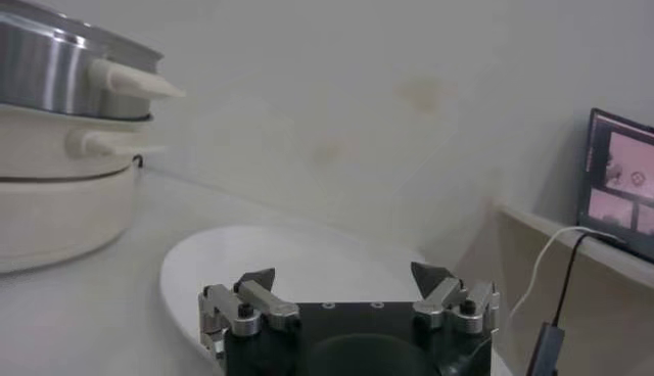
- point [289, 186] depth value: 0.711 m.
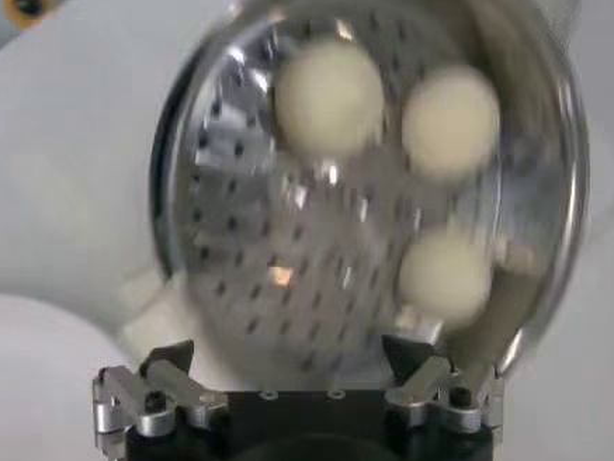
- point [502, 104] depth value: 0.374 m.
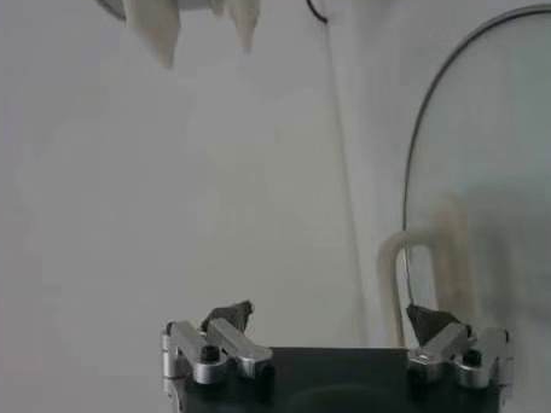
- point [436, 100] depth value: 0.269 m.
